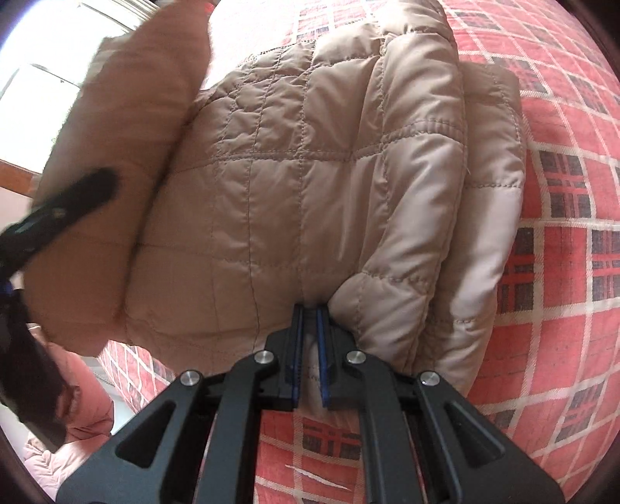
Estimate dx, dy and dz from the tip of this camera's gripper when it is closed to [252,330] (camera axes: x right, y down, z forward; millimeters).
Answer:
(-39, 11, 12)

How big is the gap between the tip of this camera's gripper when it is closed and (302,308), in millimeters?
10

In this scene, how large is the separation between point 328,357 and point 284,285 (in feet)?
0.178

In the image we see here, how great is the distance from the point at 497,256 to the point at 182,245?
0.188m

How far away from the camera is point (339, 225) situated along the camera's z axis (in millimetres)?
122

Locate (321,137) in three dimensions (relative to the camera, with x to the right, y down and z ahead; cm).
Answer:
(0.6, -6.6, 12.3)

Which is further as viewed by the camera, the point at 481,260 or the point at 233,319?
the point at 233,319

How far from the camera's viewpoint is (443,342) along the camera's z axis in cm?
9.2

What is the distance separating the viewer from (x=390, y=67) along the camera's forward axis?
0.094m

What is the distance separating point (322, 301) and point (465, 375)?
8.5 centimetres

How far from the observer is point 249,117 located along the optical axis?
138mm

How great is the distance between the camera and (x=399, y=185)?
0.097m

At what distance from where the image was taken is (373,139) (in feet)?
0.362

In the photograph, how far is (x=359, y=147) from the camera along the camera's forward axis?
0.386ft

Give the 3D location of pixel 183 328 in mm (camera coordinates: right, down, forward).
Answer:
(-95, 55, 152)

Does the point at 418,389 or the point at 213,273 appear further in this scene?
the point at 213,273

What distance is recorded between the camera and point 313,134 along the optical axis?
0.123m

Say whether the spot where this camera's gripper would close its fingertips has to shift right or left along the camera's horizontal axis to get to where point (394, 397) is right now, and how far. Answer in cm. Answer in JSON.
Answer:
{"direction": "right", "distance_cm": 2.5}

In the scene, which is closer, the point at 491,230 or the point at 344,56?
the point at 491,230

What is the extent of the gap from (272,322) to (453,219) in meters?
0.112

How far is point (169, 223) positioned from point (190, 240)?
0.028 m

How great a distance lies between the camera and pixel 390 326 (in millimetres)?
91

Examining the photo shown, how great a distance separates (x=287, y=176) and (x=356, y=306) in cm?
7.7

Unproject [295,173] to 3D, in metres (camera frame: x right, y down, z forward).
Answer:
(-0.009, -0.044, 0.126)

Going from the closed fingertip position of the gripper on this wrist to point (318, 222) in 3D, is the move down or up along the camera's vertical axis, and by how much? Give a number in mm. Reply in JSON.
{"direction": "up", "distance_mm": 53}
